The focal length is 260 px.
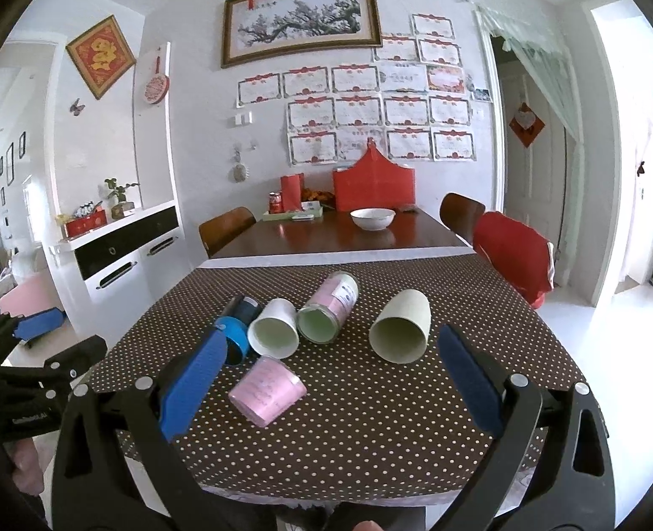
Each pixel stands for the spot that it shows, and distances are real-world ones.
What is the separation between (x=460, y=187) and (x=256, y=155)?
49.22 inches

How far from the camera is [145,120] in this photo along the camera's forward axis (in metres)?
1.306

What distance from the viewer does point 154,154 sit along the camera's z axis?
141.0cm

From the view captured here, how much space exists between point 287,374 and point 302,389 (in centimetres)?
2.7

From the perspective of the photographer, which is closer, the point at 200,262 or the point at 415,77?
the point at 415,77

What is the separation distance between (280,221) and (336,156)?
0.520m

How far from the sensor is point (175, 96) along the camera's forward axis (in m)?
1.267

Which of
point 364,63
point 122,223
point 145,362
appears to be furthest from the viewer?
point 364,63

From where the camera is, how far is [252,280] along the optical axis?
0.639 meters

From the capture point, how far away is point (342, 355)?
37.3cm

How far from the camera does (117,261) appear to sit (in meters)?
1.024

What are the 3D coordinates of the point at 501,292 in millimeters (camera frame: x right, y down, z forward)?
(367, 61, 459)

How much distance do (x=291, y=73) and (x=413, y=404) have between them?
1.613m

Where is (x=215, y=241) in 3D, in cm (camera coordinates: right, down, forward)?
(-46.5, -9.6, 102.1)

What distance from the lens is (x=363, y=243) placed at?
825 mm

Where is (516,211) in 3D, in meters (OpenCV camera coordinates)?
(1.888, -0.517, 2.050)

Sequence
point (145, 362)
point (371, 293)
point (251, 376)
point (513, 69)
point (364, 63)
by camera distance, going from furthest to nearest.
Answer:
point (513, 69), point (364, 63), point (371, 293), point (145, 362), point (251, 376)

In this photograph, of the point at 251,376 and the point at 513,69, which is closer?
the point at 251,376

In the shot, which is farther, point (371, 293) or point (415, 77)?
point (415, 77)

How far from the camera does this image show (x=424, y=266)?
620 mm

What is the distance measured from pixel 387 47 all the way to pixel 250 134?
0.981 metres

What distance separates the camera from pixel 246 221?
1.288 metres

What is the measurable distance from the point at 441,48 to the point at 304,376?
1769 mm
